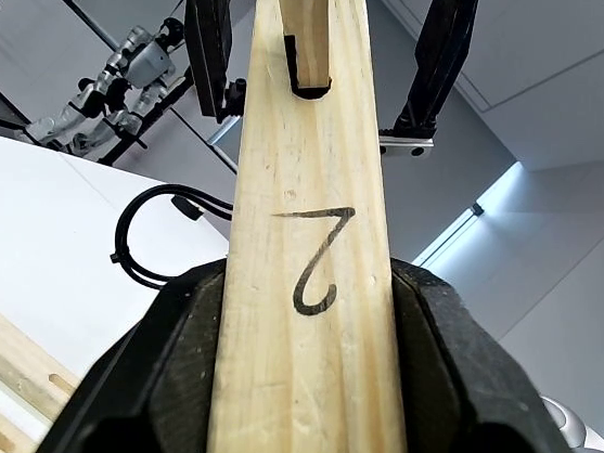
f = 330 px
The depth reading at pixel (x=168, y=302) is 6.8 cm.
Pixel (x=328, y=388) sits 6.7 cm from the camera.
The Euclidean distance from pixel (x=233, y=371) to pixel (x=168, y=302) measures 2.0 cm.
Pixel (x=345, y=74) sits 10.8 cm from the camera.
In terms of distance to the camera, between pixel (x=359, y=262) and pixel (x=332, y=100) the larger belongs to pixel (x=332, y=100).
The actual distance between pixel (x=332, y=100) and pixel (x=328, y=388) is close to 8.2 cm.
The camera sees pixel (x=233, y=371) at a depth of 7.0 cm.
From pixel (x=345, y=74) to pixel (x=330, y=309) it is 7.7 cm.
